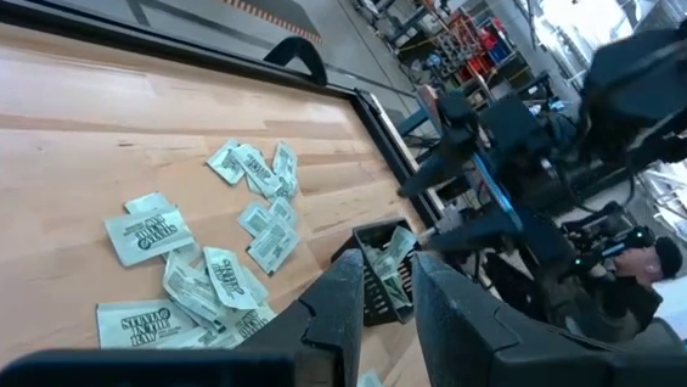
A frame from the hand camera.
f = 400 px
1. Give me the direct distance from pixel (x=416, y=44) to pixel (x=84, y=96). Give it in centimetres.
approximately 464.2 centimetres
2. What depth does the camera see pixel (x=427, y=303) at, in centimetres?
approximately 9.5 centimetres
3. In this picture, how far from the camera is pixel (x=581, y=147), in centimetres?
approximately 31.4 centimetres
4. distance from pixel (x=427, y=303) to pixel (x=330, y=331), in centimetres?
approximately 3.7 centimetres
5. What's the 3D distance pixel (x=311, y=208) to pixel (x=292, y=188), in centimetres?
approximately 3.6 centimetres
